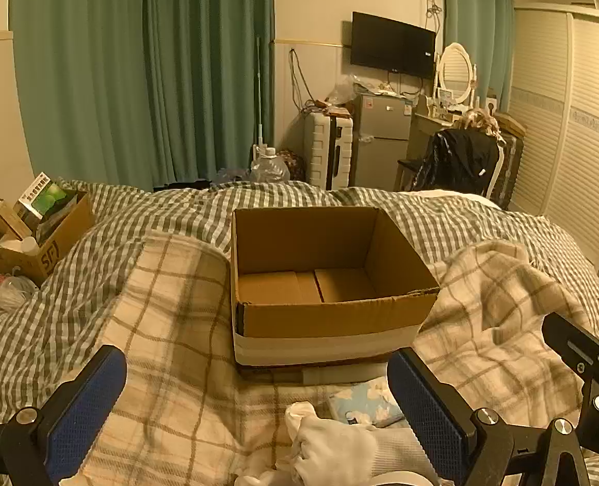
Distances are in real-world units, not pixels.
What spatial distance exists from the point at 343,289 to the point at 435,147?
52.87 inches

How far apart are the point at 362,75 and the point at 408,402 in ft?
8.25

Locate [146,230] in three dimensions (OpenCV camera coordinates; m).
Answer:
(-0.231, -0.021, 0.443)

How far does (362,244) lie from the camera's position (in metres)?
0.48

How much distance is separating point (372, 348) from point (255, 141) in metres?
2.27

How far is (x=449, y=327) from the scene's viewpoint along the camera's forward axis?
38.3 cm

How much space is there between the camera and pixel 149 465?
0.667ft

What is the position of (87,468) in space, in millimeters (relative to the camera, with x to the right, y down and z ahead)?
(-169, 189, 169)

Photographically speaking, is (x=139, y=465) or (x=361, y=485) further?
(x=139, y=465)

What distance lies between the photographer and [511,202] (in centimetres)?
247.5

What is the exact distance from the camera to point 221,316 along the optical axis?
1.190 ft

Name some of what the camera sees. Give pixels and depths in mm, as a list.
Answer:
- white glove [345,452]: 192 mm
- plastic bag [5,289]: 356 mm
- fridge [379,140]: 2078 mm
- empty open cardboard box [320,287]: 458 mm
- smaller cardboard box [36,235]: 420 mm
- blue tissue pack [366,403]: 285 mm

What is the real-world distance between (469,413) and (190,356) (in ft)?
1.01

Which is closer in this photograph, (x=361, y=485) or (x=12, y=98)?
(x=361, y=485)

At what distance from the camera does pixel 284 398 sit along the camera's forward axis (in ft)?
0.99

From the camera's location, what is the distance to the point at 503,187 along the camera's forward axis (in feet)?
7.85

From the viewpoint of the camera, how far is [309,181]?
2149 millimetres

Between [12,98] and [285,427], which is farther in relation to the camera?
[12,98]
